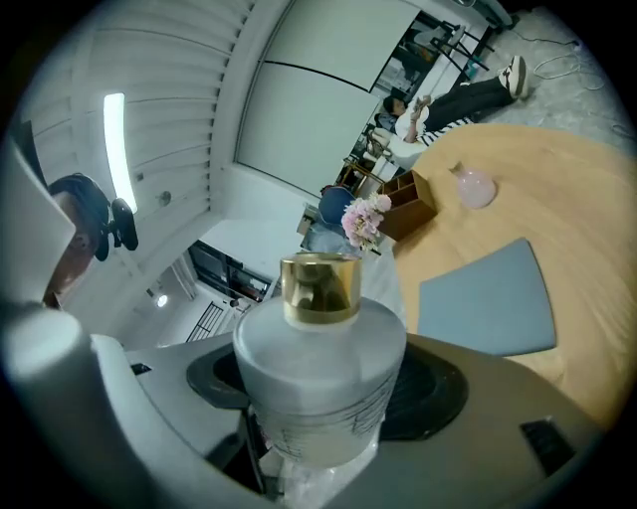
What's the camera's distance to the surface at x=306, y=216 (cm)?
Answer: 237.1 cm, roughly.
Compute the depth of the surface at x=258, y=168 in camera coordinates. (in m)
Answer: The camera is 2.260 m from the surface at x=258, y=168.
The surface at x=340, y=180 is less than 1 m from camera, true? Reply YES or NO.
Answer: NO
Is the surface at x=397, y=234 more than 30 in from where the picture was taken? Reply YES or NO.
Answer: NO
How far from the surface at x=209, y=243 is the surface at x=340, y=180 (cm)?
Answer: The distance is about 373.9 cm.
